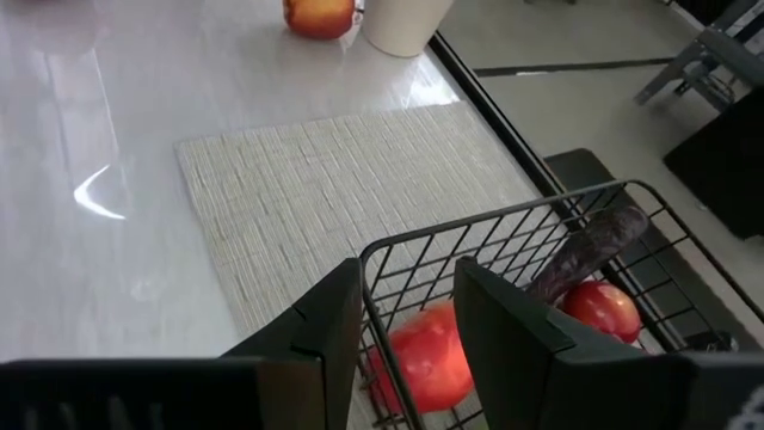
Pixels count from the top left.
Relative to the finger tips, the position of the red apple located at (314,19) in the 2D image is higher.
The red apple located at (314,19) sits 43 cm from the gripper's fingertips.
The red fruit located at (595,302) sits 27 cm from the gripper's fingertips.
